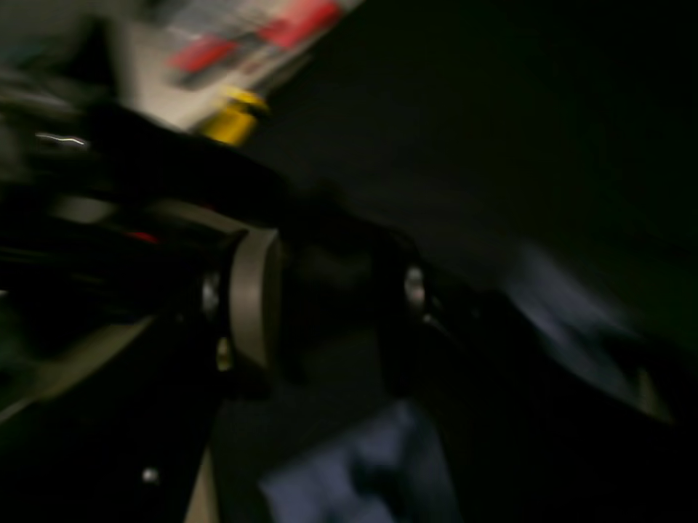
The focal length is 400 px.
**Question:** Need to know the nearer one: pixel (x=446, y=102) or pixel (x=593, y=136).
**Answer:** pixel (x=593, y=136)

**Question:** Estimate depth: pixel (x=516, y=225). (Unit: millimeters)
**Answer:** ~252 mm

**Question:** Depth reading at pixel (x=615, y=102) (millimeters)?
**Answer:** ~262 mm

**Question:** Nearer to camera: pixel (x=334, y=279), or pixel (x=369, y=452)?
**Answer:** pixel (x=369, y=452)

